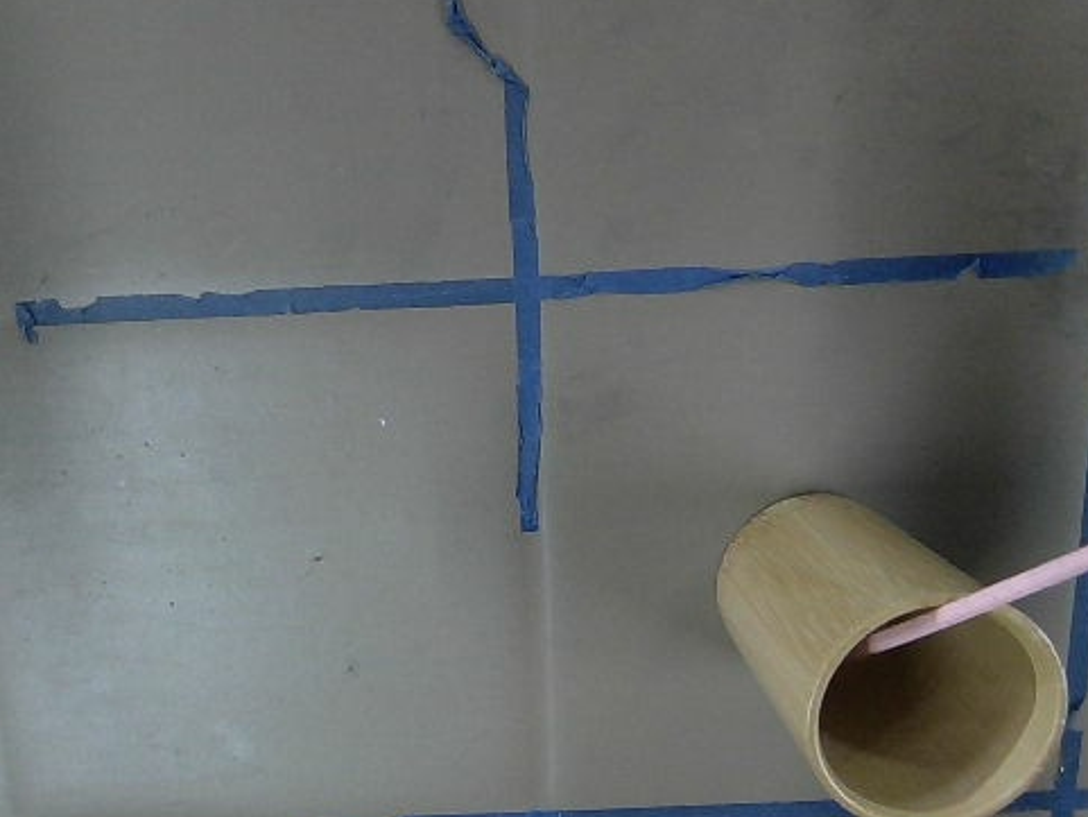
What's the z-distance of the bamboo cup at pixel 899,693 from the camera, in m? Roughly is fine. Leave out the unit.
0.41
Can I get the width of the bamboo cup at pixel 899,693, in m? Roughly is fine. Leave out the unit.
0.08
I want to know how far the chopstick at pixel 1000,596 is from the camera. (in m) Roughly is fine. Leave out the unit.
0.31
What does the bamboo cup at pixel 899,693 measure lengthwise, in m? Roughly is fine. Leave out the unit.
0.14
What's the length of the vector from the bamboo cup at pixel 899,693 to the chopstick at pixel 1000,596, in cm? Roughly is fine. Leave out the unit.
11
